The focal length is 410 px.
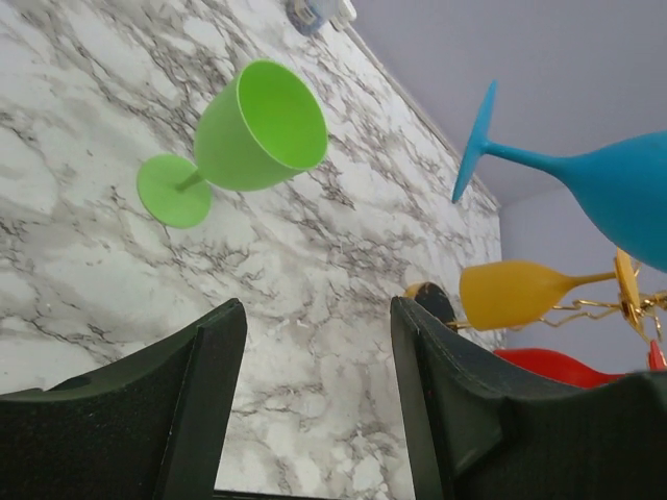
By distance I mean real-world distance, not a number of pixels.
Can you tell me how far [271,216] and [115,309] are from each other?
204mm

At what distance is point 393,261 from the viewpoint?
65.3 cm

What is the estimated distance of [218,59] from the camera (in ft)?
1.558

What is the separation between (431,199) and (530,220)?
0.416 m

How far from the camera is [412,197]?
0.751 meters

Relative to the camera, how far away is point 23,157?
30.6 centimetres

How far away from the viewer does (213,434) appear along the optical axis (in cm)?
10.8

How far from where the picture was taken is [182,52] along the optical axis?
439 millimetres

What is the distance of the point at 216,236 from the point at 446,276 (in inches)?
19.49

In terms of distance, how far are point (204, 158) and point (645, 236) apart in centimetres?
27.9

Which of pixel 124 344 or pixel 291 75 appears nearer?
pixel 291 75

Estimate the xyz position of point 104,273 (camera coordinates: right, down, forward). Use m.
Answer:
(-0.190, 0.015, 0.331)

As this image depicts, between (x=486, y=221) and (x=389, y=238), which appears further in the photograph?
(x=486, y=221)

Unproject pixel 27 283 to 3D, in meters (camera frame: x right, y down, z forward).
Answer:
(-0.223, 0.020, 0.291)

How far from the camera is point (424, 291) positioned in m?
0.671

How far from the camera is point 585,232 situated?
96.0 cm

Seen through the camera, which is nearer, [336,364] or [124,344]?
[124,344]

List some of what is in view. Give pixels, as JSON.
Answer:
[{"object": "rack", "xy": [578, 308]}]
